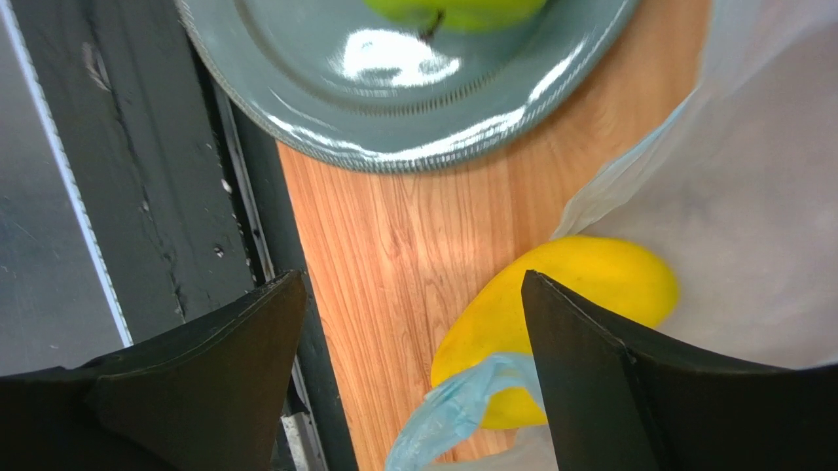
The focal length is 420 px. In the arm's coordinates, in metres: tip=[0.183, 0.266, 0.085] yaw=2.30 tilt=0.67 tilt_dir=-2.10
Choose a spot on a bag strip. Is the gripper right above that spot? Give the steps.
Bag strip: pixel (448, 412)
Going straight down, the gripper lands at: (449, 231)
Offset right in the picture ≈ 0.009 m
Offset up in the picture ≈ -0.074 m
Picture right, in the arm's axes = (cos(yaw), sin(yaw)) = (cos(2.30), sin(2.30)) = (-0.666, 0.746)
Picture up, in the arm's axes = (-sin(yaw), cos(yaw)) = (-0.746, -0.666)
Move = offset right × picture right + offset up × picture up = 0.009 × (-0.666, 0.746) + (-0.074) × (-0.746, -0.666) = (0.049, 0.056) m
New position = tip + move = (0.183, 0.266) + (0.049, 0.056) = (0.232, 0.322) m
Length of the move = √(0.049² + 0.056²) = 0.074 m
Lined up (within 0.02 m)? 0.074 ≥ 0.02, so no
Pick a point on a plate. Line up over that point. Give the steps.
Plate: pixel (393, 127)
Going straight down, the gripper lands at: (449, 231)
Offset right in the picture ≈ -0.024 m
Offset up in the picture ≈ 0.054 m
Picture right, in the arm's axes = (cos(yaw), sin(yaw)) = (cos(2.30), sin(2.30)) = (-0.666, 0.746)
Picture up, in the arm's axes = (-sin(yaw), cos(yaw)) = (-0.746, -0.666)
Move = offset right × picture right + offset up × picture up = -0.024 × (-0.666, 0.746) + 0.054 × (-0.746, -0.666) = (-0.024, -0.054) m
New position = tip + move = (0.183, 0.266) + (-0.024, -0.054) = (0.159, 0.212) m
Length of the move = √((-0.024)² + (-0.054)²) = 0.059 m
Lined up to begin with (within 0.02 m)? 0.059 ≥ 0.02, so no
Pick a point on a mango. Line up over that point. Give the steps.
Mango: pixel (602, 272)
Going straight down, the gripper lands at: (449, 231)
Offset right in the picture ≈ 0.069 m
Offset up in the picture ≈ -0.004 m
Picture right, in the arm's axes = (cos(yaw), sin(yaw)) = (cos(2.30), sin(2.30)) = (-0.666, 0.746)
Picture up, in the arm's axes = (-sin(yaw), cos(yaw)) = (-0.746, -0.666)
Move = offset right × picture right + offset up × picture up = 0.069 × (-0.666, 0.746) + (-0.004) × (-0.746, -0.666) = (-0.043, 0.054) m
New position = tip + move = (0.183, 0.266) + (-0.043, 0.054) = (0.140, 0.320) m
Length of the move = √((-0.043)² + 0.054²) = 0.069 m
Lined up to begin with (within 0.02 m)? 0.069 ≥ 0.02, so no
